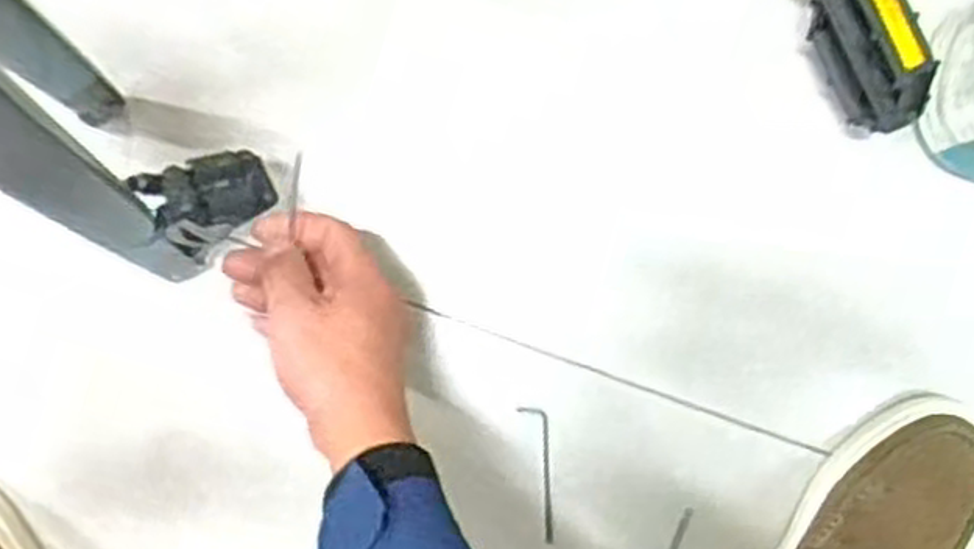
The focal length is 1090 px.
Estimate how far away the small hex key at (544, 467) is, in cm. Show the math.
Edge pixels: (526, 406), (554, 541)
Real size ≈ 9.3 cm
Size in the image = √((554 − 526)² + (541 − 406)²) = 138 px
Depth = focal length × real size ÷ size in the image = 1090 × 9.3 ÷ 138 = 73.5 cm
